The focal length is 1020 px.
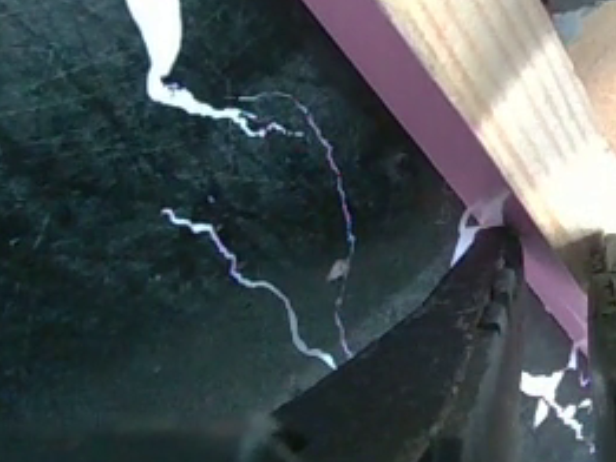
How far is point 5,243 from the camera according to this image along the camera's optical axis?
0.105 metres

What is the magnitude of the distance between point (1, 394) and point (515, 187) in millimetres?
59

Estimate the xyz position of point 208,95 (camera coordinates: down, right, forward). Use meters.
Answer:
(-0.014, -0.010, 0.110)

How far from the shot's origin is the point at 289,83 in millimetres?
117

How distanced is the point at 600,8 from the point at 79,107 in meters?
0.069

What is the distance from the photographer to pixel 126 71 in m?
0.102

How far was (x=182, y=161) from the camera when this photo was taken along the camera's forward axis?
0.370 feet

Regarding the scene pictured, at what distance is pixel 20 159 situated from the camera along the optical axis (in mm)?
101

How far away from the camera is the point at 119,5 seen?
9.8 centimetres

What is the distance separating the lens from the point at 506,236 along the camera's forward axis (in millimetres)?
140

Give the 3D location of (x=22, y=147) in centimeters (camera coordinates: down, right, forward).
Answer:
(-0.8, -2.5, 10.0)

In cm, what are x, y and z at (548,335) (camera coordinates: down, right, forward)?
(2.0, 4.6, 19.3)

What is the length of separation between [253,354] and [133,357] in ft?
0.061

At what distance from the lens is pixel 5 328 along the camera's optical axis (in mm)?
110

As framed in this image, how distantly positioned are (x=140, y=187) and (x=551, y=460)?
146 millimetres

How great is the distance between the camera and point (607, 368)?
0.091 meters
